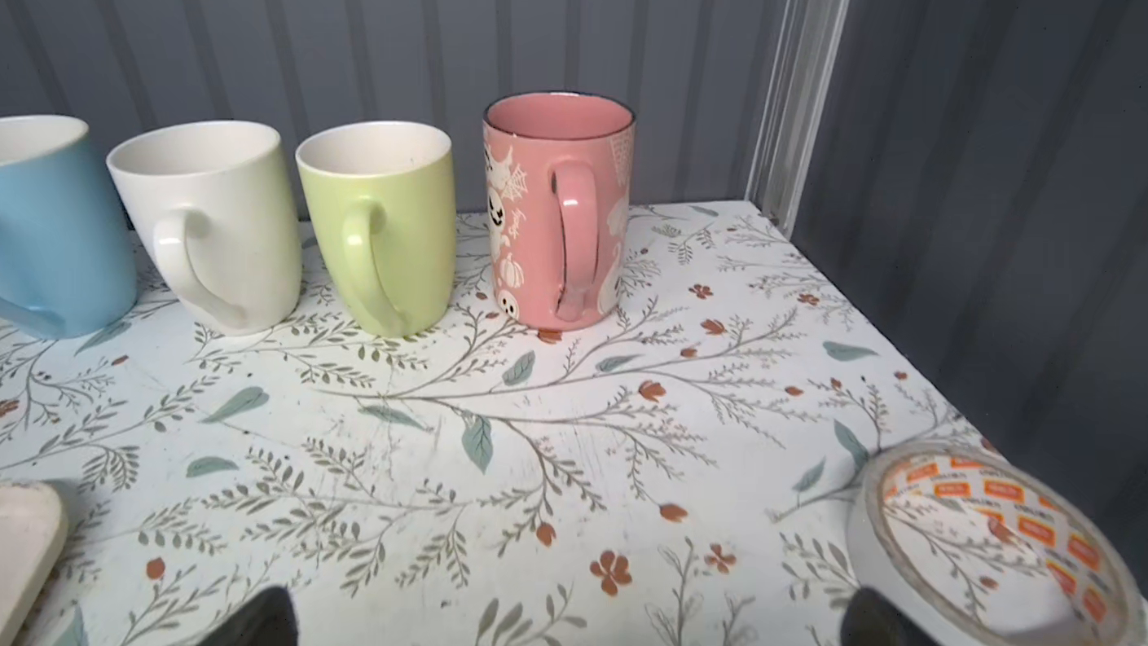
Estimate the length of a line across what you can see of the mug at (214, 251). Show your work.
True span ≈ 11.8 cm
Edges: (187, 124), (232, 334)
Span in pixels = √((232 − 187)² + (334 − 124)²) = 215 px
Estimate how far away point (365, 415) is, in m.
0.278
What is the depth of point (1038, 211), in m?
0.305
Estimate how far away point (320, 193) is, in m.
0.276
